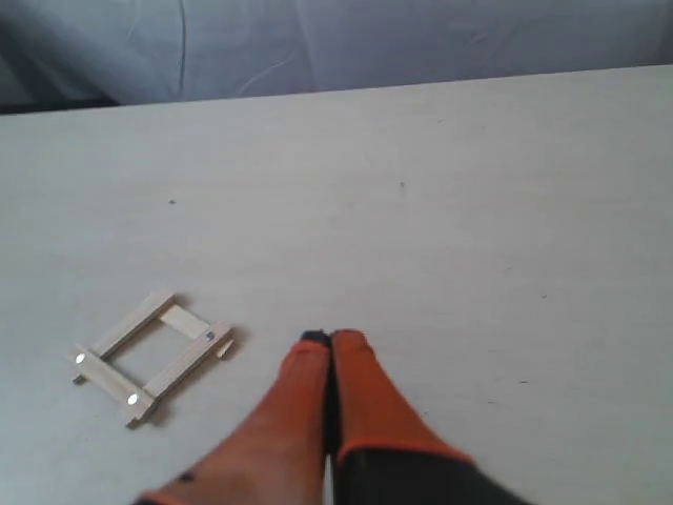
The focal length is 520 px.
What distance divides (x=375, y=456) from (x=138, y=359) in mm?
441

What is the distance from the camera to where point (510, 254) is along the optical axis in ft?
1.53

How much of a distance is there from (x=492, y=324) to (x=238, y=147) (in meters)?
0.38

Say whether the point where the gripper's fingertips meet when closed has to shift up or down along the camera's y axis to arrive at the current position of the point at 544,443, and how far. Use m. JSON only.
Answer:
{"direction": "down", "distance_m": 0.114}

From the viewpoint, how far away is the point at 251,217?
0.56 metres

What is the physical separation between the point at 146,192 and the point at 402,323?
13.93 inches

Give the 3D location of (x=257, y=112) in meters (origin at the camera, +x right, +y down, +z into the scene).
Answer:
(-0.103, -0.156, 0.684)

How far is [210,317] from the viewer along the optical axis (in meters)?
0.48

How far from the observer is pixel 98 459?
0.41 metres

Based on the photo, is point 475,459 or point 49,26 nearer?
point 475,459

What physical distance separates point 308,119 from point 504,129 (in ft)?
0.77

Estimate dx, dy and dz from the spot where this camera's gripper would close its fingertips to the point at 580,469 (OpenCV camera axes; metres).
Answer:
(0.163, 0.126, 0.225)

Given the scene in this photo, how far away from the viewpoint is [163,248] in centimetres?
54.9

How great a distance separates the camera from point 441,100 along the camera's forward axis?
630 mm

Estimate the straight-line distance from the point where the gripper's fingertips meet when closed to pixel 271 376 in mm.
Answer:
326

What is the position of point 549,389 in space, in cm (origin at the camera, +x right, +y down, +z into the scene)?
(15.7, 11.6, 38.3)

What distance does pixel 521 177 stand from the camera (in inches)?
20.68

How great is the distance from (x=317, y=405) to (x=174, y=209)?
1.759ft

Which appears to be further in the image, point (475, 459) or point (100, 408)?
point (100, 408)

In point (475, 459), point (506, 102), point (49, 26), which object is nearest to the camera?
point (475, 459)

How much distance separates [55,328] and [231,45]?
49.1cm

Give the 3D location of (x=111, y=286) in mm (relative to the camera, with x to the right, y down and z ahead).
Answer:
(-225, 57, 527)

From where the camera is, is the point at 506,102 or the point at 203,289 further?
the point at 506,102

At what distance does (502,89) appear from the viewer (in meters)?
0.62

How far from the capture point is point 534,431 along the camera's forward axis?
366mm

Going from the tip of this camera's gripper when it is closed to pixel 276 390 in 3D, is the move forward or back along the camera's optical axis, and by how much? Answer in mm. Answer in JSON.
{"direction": "back", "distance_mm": 32}

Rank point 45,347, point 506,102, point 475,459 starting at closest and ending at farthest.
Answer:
point 475,459, point 45,347, point 506,102
